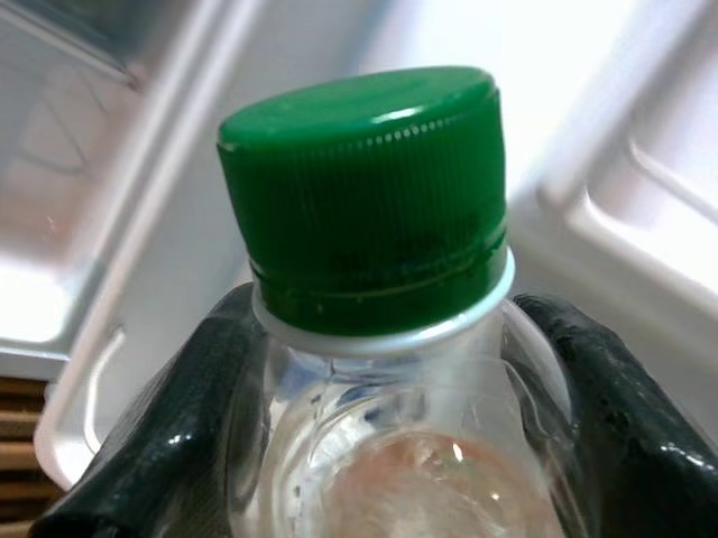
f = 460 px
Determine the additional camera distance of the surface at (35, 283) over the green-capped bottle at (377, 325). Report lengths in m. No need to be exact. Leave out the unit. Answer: 0.30
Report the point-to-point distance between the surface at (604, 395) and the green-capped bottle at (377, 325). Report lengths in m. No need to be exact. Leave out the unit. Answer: 0.03
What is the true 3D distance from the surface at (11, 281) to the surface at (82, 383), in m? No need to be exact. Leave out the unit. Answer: 0.20
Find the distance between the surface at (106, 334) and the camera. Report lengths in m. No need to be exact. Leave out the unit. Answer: 0.21
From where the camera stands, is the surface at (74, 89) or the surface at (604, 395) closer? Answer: surface at (604, 395)
